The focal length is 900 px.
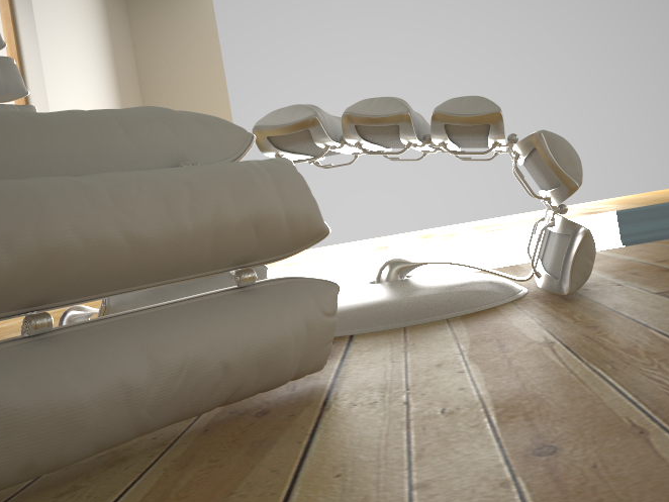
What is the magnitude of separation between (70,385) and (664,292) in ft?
3.24

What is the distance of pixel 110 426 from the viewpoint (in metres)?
0.89

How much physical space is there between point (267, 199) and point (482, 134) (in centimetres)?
63

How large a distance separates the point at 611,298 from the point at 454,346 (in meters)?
0.36

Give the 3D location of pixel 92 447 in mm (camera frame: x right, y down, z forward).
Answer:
(-233, 189, 889)

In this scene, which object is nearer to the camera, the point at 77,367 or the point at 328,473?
the point at 328,473

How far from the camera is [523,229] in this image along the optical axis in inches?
176

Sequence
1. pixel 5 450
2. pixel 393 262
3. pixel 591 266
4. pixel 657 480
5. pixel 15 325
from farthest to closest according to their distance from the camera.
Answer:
pixel 15 325, pixel 393 262, pixel 591 266, pixel 5 450, pixel 657 480

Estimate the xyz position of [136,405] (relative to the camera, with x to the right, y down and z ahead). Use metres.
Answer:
(-0.20, 0.15, 0.91)

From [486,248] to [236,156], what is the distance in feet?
7.61

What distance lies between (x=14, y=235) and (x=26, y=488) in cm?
26

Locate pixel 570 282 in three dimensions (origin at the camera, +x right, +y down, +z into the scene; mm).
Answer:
(402, 53, 1517)

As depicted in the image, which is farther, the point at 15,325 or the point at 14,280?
the point at 15,325

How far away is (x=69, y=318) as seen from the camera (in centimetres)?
214

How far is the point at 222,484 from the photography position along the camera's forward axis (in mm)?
785

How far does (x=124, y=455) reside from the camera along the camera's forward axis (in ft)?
3.18

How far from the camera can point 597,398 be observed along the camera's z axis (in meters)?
0.84

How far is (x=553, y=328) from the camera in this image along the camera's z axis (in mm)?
1287

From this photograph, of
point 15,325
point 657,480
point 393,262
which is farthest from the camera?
point 15,325

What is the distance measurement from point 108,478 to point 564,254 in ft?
3.02

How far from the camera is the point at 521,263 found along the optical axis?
2.50 metres

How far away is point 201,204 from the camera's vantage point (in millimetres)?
1004

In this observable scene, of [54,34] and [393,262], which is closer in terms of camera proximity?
[393,262]
